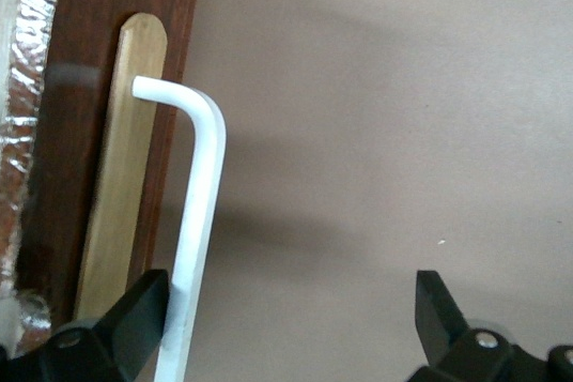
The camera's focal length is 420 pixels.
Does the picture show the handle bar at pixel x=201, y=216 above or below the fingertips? above
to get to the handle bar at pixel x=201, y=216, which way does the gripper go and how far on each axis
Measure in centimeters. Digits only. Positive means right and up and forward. (-2.9, 3.7, -2.2)
